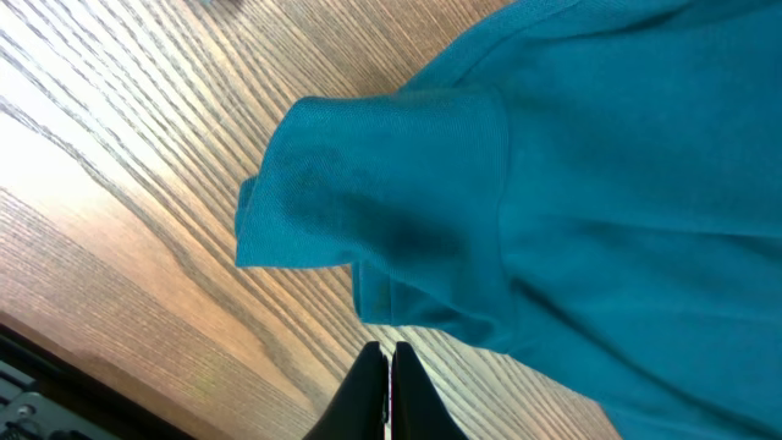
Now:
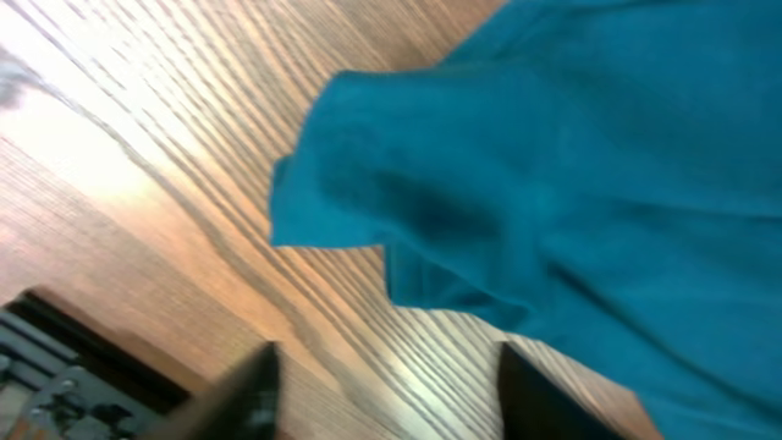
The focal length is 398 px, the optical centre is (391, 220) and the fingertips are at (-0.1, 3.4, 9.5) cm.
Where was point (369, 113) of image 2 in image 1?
[333, 137]
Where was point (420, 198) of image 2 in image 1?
[385, 219]
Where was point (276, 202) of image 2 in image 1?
[242, 223]
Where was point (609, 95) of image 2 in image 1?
[564, 120]
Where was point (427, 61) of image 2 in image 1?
[391, 86]
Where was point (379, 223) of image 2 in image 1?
[345, 243]
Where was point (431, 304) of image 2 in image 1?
[400, 321]
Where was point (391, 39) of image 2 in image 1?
[356, 65]
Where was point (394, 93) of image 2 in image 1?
[357, 118]
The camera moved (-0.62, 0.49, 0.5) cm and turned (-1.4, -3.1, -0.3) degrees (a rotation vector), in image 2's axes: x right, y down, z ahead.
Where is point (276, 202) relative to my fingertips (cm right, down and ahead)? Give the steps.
In image 1: (242, 223)
Lens distortion: small, but the parallax is too slight for a reliable depth
Depth ≈ 21.7 cm
Right of the camera = (x − centre x) × depth / focal length = (276 − 391) × 21.7 / 398 = -6.3 cm
Down from the camera = (y − centre y) × depth / focal length = (202 − 220) × 21.7 / 398 = -1.0 cm
From the fingertips = (right, down, depth) − fingertips = (-6.3, -1.0, 21.7) − (-0.1, 3.4, 9.5) = (-6.2, -4.4, 12.2) cm
Between the fingers? no
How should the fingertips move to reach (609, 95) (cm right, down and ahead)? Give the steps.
In image 1: (564, 120)
Lens distortion: small
Corrected for the turn = (564, 120) rotated by (1.4, 3.1, 0.3) degrees = (592, 108)
Shift in x = 592 − 609 = -17 px
Pixels from centre = 592 − 391 = 201 px
Depth = (focal length × move right − pixels from centre × move ahead) / shift = (398 × (-0.62) − 201 × 0.5) / (-17) = (-246.76 − 100.5) / (-17) = -347.26 / (-17) = 20.4 cm
Right of the camera ≈ 11.3 cm
Down from the camera ≈ -6.5 cm
From the fingertips = (right, down, depth) − fingertips = (11.3, -6.5, 20.4) − (-0.1, 3.4, 9.5) = (11.4, -9.9, 10.9) cm
Between the fingers? no
